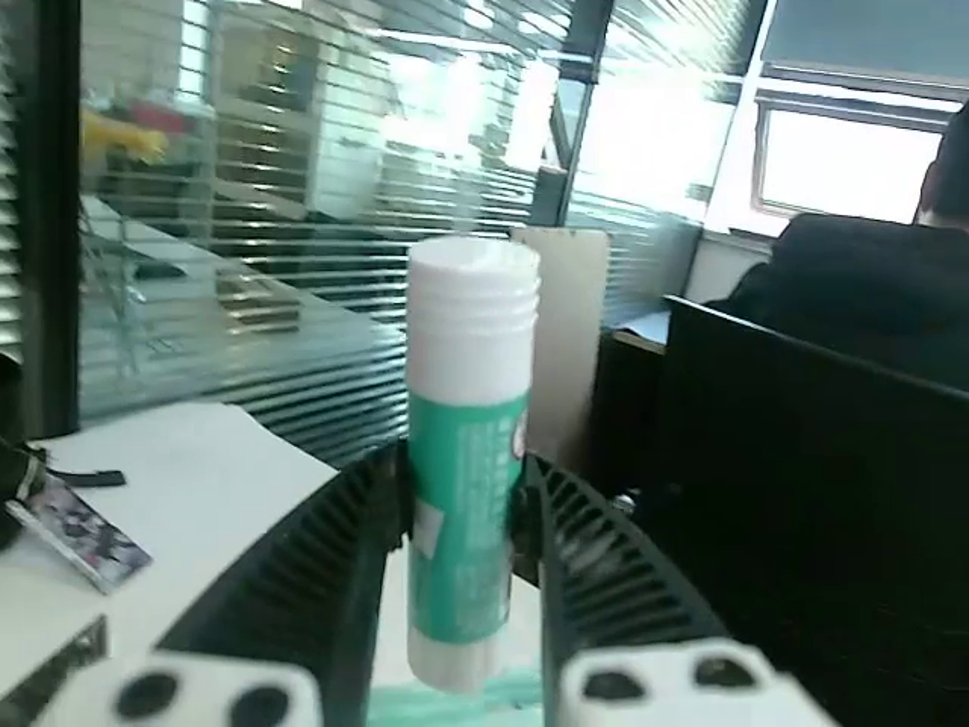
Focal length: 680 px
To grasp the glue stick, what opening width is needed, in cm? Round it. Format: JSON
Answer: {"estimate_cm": 2}
